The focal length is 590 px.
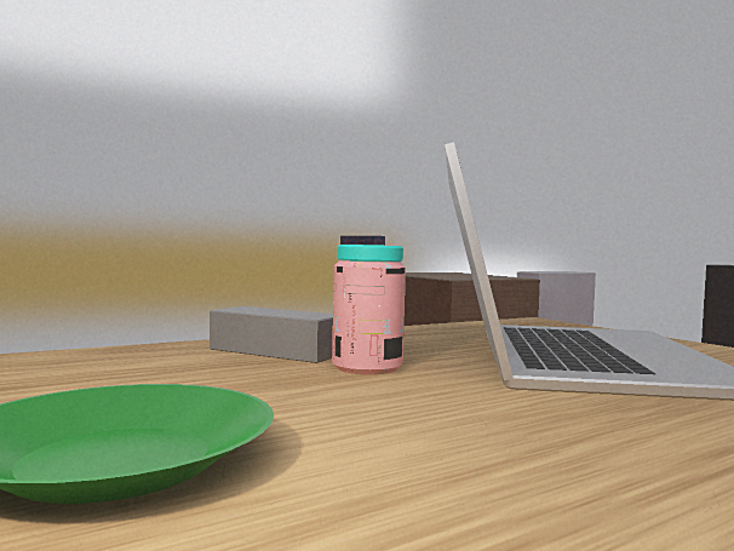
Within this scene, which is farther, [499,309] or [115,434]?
[499,309]

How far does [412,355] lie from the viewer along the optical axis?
0.63m

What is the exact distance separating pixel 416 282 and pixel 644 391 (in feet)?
5.93

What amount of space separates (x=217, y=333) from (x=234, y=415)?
0.974ft

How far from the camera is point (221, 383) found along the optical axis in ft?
1.62

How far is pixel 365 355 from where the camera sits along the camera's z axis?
527 mm

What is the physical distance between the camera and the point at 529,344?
644mm

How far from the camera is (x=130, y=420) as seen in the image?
0.36 metres

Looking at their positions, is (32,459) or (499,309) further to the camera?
(499,309)

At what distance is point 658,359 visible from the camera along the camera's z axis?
22.50 inches

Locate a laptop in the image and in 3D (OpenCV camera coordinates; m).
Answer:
(595,349), at (0.245, 0.079, 0.615)

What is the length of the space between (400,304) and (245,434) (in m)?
0.25

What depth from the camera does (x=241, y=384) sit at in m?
0.49

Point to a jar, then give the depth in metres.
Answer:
[368,309], 0.525 metres

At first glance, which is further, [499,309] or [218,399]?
[499,309]

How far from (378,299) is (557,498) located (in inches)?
10.89

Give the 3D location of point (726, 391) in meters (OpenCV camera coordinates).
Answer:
(0.291, 0.094, 0.459)

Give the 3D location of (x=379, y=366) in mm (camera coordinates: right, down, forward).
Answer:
(12, 82, 530)

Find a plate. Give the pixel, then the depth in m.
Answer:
[96, 440], 0.339 m

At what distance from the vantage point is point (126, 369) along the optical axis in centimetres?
53.8

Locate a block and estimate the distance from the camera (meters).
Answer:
(273, 333), 0.603 meters
